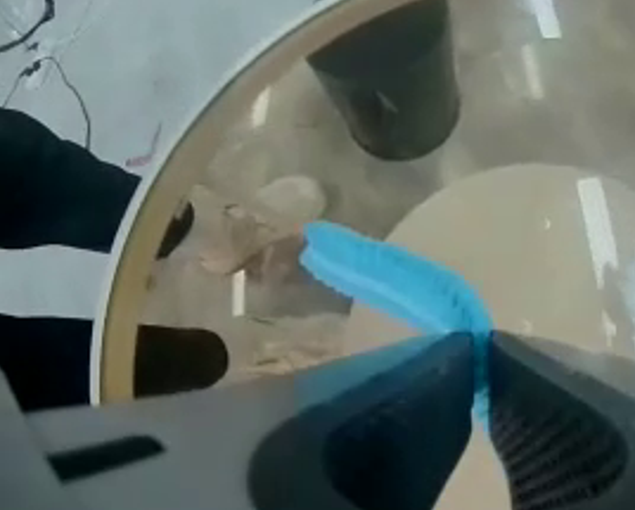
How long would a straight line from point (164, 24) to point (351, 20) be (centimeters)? 102.8 cm
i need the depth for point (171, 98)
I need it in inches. 34.7 in
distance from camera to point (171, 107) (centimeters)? 87.4 cm
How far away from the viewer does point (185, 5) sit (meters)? 0.951 m
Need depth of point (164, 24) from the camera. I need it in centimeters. 96.9 cm
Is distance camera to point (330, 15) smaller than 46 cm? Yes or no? yes
